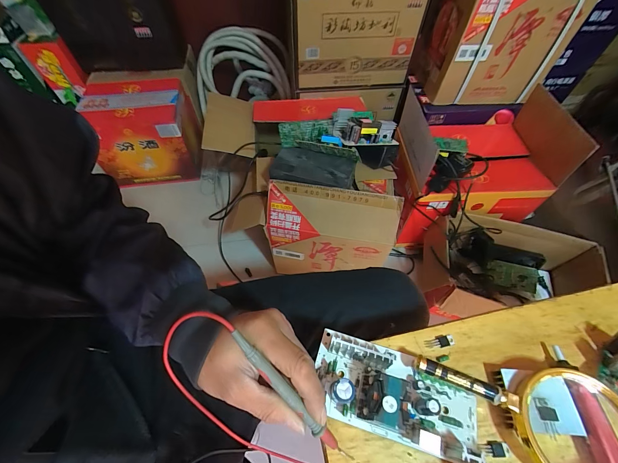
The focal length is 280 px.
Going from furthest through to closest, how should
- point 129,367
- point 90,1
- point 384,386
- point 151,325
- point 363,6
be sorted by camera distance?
point 90,1 > point 363,6 > point 129,367 > point 151,325 > point 384,386

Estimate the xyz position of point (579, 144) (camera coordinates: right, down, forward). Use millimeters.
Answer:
(654, -211, 679)

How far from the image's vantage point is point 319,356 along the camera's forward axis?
10.75 inches

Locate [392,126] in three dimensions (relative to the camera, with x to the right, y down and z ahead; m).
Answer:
(0.210, -0.263, 0.708)

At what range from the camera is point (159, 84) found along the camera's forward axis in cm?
96.6

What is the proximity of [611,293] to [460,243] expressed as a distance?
601 millimetres

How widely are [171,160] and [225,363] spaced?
0.985 m

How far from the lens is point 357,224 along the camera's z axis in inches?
25.58

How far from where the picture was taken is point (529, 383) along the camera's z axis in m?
0.241

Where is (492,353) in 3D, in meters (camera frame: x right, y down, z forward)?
(0.183, 0.121, 0.280)

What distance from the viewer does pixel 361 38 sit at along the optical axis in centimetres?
84.0

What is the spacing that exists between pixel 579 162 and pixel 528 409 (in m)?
0.732

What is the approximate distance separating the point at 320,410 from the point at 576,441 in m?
0.227

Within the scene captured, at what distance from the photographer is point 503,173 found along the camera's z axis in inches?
31.73

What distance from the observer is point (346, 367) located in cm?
26.9

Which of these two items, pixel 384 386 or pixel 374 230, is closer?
pixel 384 386

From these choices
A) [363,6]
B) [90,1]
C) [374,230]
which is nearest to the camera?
[374,230]

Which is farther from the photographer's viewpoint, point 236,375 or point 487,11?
point 487,11

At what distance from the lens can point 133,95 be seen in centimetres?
95.5

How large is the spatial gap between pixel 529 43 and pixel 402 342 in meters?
0.899

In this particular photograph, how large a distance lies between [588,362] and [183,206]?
1.095m

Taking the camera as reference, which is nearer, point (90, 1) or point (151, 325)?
point (151, 325)

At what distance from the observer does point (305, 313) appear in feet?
1.196
